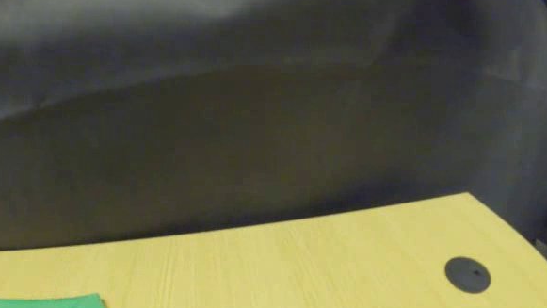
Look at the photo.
**At what distance from the camera does pixel (x=344, y=50) appear, in inches? No need to be exact.**
11 in

**how far pixel (x=416, y=113) from the pale wooden counter @ (x=341, y=293)
[inches] No need to be exact.**
9 in

**Give me the range from the camera to the pale wooden counter @ (x=341, y=293). [inches] No need to be exact.**
9 in

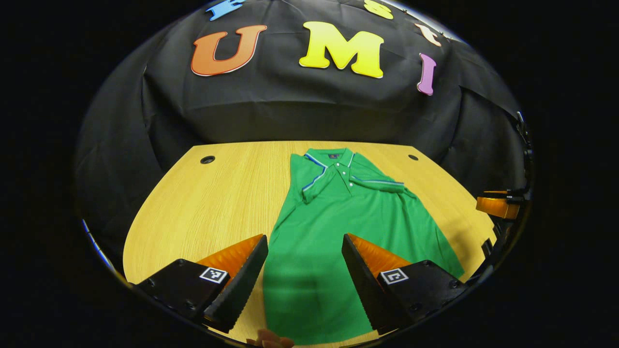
**At what distance from the camera does the pale wood desk @ (x=212, y=197) appear, in inches? No need to be exact.**
10 in

**how far the pale wood desk @ (x=212, y=197) from the green shirt @ (x=338, y=227)
[inches] No need to be exact.**
10 in

**Give me the range from the camera to the green shirt @ (x=338, y=227). [inches] No need to be exact.**
9 in

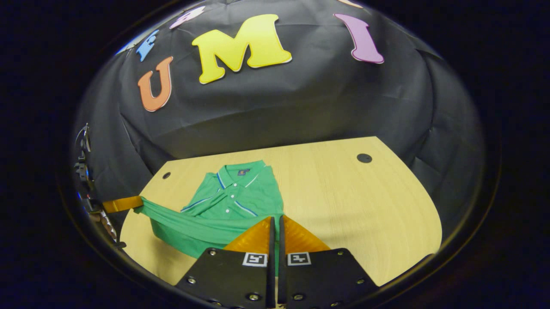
**At what distance from the camera does the shirt @ (x=232, y=201) appear, in inches? No need to be exact.**
14 in

**how far the shirt @ (x=232, y=201) from pixel (x=370, y=230)
[inches] No need to be exact.**
14 in

**Give me the range from the camera to the counter @ (x=365, y=206). [inches] No need to be exact.**
10 in

